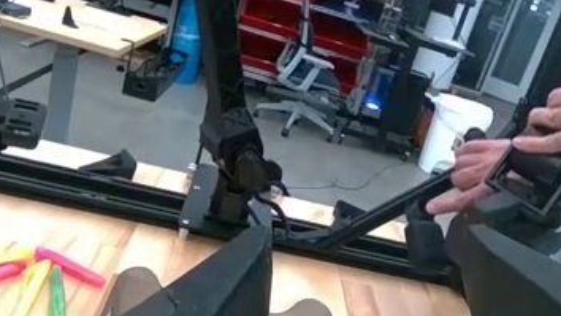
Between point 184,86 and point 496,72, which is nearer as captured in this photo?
point 184,86

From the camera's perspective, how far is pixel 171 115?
11.492 ft

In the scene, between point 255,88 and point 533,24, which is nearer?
point 255,88

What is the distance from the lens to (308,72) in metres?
3.99

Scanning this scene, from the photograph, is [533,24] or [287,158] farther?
[533,24]

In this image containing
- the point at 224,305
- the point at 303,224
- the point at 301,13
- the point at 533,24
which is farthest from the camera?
the point at 533,24

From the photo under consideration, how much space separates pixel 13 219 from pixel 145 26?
1.74m

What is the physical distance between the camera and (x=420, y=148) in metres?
3.93

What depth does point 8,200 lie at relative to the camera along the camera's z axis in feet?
2.18

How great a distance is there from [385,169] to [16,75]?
8.228 feet

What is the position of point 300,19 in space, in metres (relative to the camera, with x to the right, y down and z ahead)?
(0.161, -1.065, 3.979)

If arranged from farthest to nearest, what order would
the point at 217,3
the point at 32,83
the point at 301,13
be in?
the point at 301,13
the point at 32,83
the point at 217,3

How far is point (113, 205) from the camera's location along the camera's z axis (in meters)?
0.69

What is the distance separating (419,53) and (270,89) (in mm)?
1192

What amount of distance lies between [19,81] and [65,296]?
9.849 feet

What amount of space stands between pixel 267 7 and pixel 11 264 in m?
3.69

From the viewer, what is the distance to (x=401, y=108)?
3.98 meters

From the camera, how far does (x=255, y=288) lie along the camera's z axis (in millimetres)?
88

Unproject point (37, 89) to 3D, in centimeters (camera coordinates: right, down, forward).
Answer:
(-145.3, -40.9, 321.0)

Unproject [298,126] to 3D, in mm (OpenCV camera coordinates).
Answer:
(157, -257, 4186)

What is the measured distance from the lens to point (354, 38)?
4.02 meters

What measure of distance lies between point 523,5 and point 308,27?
7.595ft

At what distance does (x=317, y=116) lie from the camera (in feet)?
13.37
